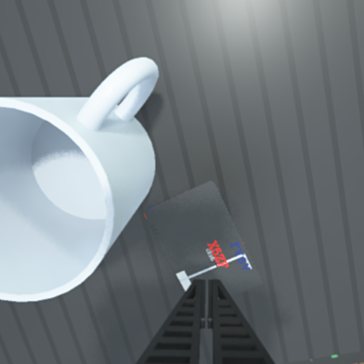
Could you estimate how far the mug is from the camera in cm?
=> 20.5 centimetres.
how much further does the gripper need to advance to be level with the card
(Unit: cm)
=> 6.2 centimetres.
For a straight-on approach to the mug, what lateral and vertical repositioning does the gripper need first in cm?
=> Left 11.0 centimetres, then up 3.3 centimetres.
